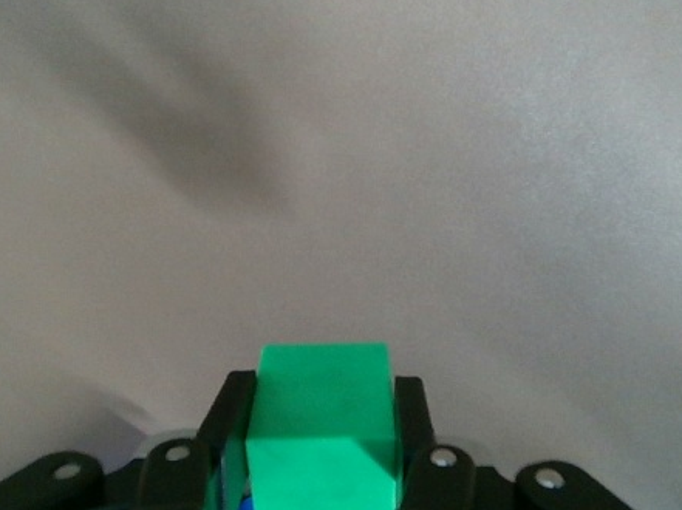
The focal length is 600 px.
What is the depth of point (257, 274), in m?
0.267
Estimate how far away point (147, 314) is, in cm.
27.7
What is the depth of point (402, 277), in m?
0.267
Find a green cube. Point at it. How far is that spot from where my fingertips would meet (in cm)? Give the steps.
Where the fingertips would meet: at (324, 433), depth ~ 16.4 cm
Green cube: at (322, 438), depth ~ 13.1 cm
Forward = object depth - fingertip depth = 13.1 - 16.4 = -3.3 cm
Right of the fingertips ~ 0.2 cm
Down from the fingertips ~ -1.2 cm
Straight-line distance = sqrt(forward**2 + right**2 + down**2) = sqrt((-3.3)**2 + 0.2**2 + (-1.2)**2) = 3.5 cm
